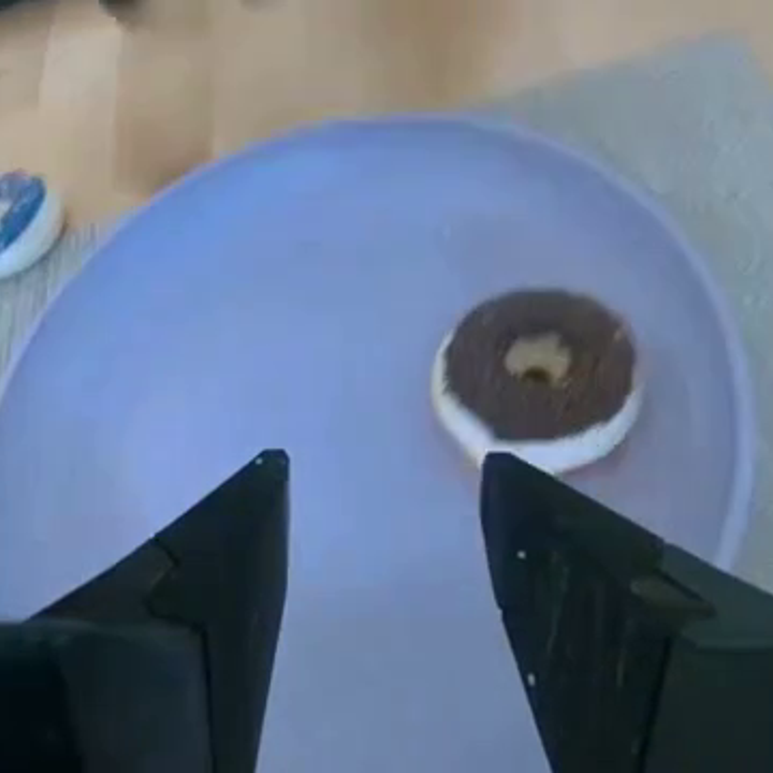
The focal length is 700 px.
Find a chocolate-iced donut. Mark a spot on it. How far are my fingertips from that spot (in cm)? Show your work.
Where the fingertips would meet: at (387, 505), depth: about 10.9 cm
Chocolate-iced donut: at (533, 372), depth: about 17.5 cm
Ahead = object depth - fingertip depth = 17.5 - 10.9 = 6.6 cm
Right of the fingertips: about 4.3 cm
Down from the fingertips: about -2.2 cm
Distance = sqrt(ahead^2 + right^2 + down^2) = sqrt(6.6^2 + 4.3^2 + (-2.2)^2) = 8.2 cm
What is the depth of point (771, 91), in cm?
22.5
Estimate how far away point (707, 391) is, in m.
0.166
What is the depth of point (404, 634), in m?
0.166
